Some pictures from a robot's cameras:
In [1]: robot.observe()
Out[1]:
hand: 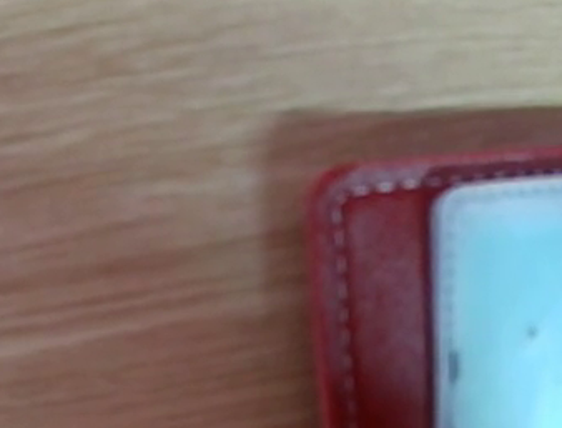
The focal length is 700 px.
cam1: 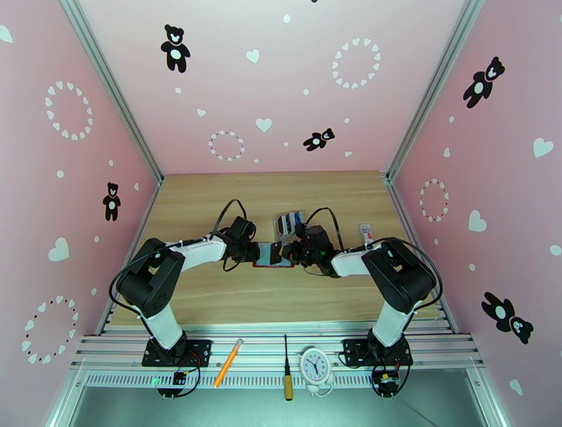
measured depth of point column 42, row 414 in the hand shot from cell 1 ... 8 centimeters
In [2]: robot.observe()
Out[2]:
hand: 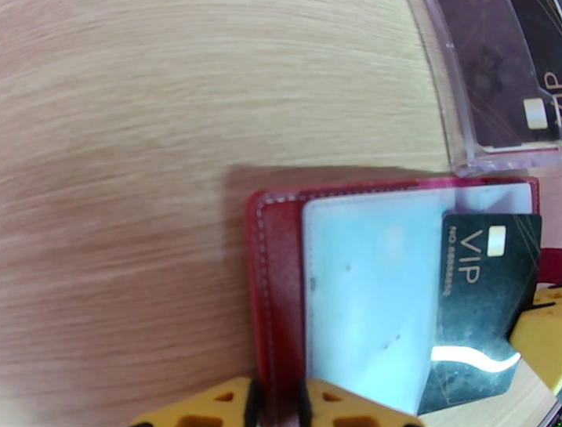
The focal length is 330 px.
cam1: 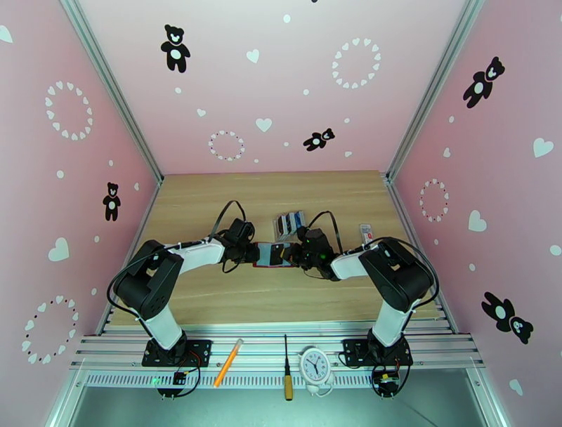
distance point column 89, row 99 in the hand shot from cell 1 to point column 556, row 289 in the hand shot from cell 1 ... 6 centimeters
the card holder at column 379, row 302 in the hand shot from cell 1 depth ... 8 centimeters
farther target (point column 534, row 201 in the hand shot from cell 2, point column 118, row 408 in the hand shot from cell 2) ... point column 534, row 201 in the hand shot from cell 2
